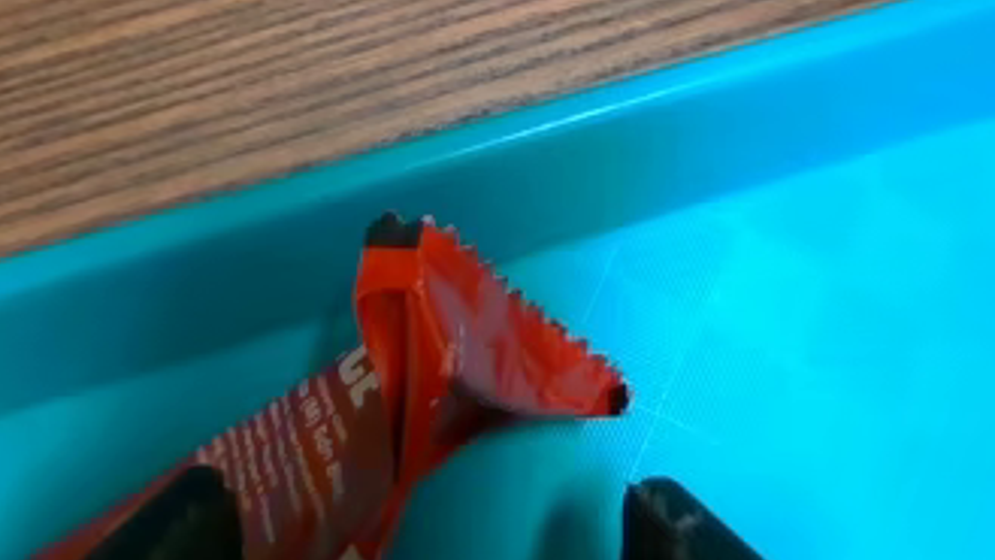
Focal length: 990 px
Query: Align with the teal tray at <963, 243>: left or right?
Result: right
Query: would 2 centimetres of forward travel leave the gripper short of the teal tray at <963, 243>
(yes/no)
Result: yes
